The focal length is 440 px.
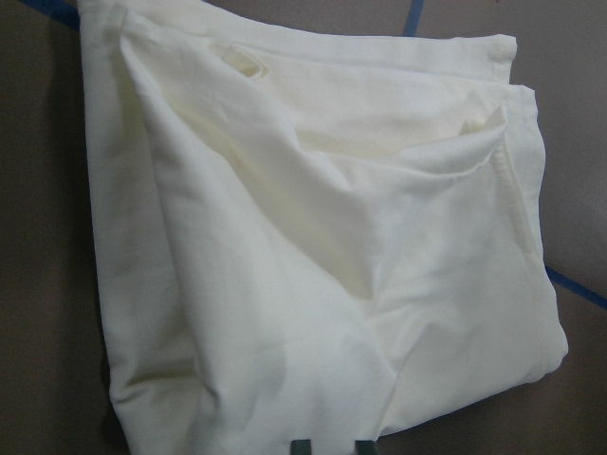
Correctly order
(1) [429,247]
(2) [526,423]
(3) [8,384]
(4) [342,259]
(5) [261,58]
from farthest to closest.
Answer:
(2) [526,423] > (1) [429,247] > (4) [342,259] > (5) [261,58] > (3) [8,384]

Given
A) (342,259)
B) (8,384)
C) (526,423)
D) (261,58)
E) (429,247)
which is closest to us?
(8,384)

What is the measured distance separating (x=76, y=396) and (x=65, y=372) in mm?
13

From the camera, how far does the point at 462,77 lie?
0.317 meters

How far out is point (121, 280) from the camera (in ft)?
0.662

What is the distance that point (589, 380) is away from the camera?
0.413m

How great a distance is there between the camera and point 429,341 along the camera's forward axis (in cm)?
29.9

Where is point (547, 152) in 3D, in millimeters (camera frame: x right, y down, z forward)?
(212, -68, 383)

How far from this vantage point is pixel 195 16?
0.218m

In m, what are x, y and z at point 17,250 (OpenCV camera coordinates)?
(-0.123, 0.009, 0.188)

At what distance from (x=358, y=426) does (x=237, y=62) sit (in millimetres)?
207

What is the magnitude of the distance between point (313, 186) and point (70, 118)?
0.393 ft

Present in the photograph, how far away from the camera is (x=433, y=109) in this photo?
11.71 inches

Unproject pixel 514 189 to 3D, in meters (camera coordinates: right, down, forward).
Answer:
(0.166, -0.032, 0.347)

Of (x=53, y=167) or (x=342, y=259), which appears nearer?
(x=53, y=167)

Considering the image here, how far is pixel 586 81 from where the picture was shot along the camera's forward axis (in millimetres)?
417

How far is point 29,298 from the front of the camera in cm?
19.1

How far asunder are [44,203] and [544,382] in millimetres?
396

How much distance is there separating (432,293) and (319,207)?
11.3cm

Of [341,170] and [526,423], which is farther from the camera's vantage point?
[526,423]

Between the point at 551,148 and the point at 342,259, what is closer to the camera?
the point at 342,259

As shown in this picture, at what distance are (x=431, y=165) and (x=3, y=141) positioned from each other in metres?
0.229

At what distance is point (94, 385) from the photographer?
0.664ft
